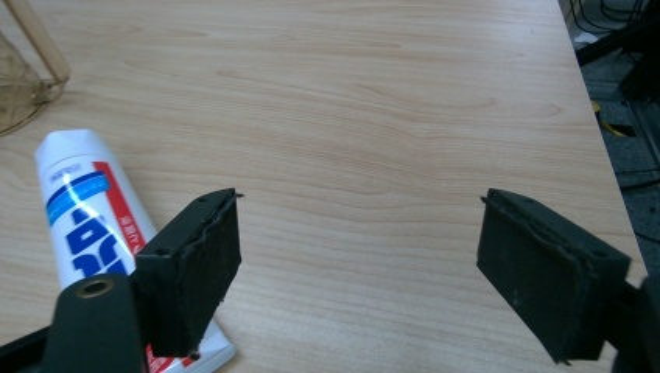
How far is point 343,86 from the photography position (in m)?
0.259

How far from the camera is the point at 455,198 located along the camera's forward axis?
19.3 centimetres

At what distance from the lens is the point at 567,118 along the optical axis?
226mm

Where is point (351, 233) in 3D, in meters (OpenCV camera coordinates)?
(0.012, 0.026, 0.184)

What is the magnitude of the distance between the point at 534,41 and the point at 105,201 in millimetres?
331

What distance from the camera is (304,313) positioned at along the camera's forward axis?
0.160 m

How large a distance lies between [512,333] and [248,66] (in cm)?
25.9

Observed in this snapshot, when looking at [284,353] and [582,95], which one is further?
[582,95]

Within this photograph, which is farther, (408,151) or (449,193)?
(408,151)

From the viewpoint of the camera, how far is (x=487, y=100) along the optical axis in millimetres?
241

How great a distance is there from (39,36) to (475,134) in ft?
0.978

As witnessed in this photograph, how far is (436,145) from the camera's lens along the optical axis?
8.58 inches

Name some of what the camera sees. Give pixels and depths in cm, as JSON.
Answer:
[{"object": "tube", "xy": [86, 226], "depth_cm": 15.8}]

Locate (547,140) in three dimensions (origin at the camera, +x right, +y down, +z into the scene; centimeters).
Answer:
(13.9, -2.9, 21.5)

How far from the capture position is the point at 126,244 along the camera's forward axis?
6.12 inches

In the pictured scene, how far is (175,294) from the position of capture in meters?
0.064

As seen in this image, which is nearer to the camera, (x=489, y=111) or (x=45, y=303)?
(x=45, y=303)

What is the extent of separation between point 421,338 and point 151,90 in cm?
26.2
